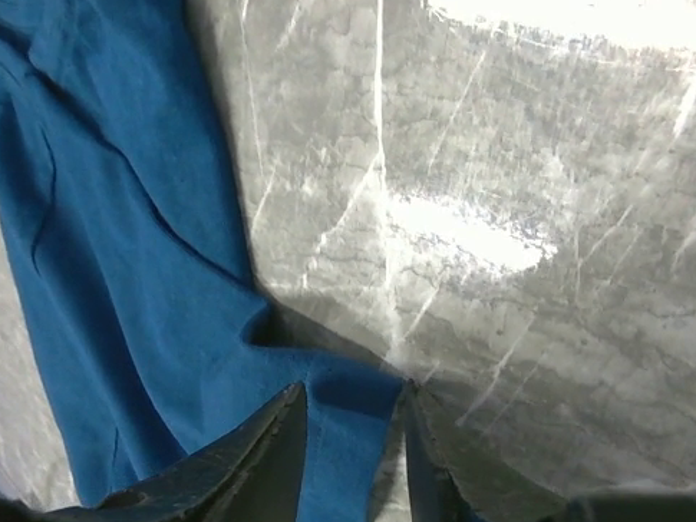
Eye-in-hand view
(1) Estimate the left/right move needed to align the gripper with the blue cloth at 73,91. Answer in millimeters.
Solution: 101 millimeters left, roughly.
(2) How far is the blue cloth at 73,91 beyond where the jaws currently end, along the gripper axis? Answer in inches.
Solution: About 4.2 inches, forward only.
